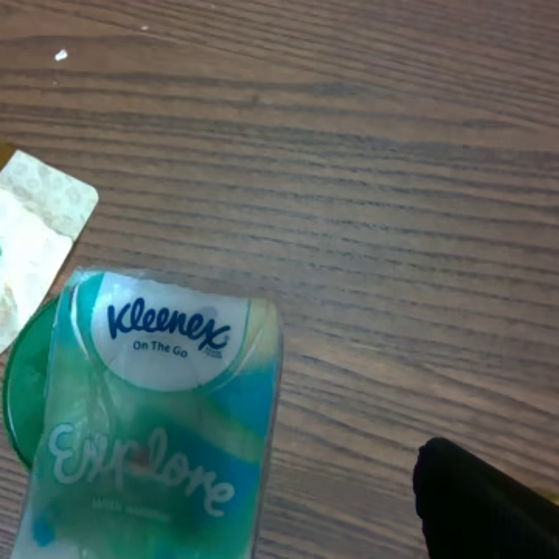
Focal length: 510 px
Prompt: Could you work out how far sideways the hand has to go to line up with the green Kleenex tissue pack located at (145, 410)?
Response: About 1.4 cm left, I think.

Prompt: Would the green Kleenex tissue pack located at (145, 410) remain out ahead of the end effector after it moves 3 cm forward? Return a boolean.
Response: false

